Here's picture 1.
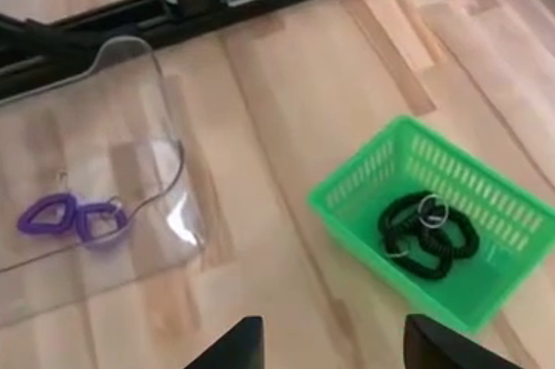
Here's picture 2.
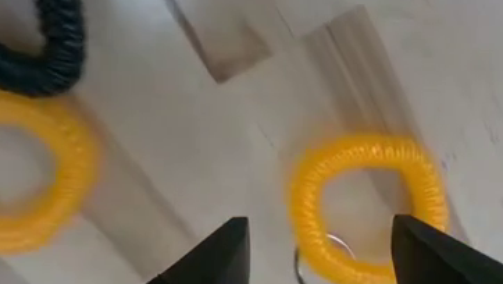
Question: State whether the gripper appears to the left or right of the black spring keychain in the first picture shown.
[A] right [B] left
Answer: [B] left

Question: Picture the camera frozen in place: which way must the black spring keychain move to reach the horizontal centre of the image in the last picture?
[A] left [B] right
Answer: [B] right

